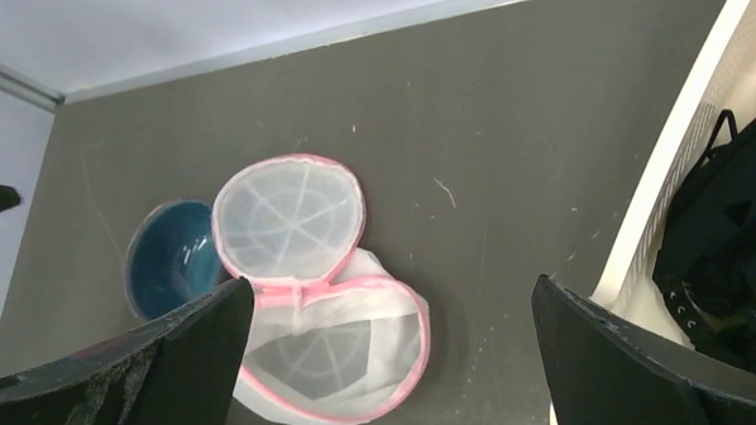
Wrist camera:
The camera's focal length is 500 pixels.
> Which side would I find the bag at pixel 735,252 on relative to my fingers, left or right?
Easy: right.
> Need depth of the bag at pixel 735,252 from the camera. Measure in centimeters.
The bag at pixel 735,252 sits about 33.6 cm away.
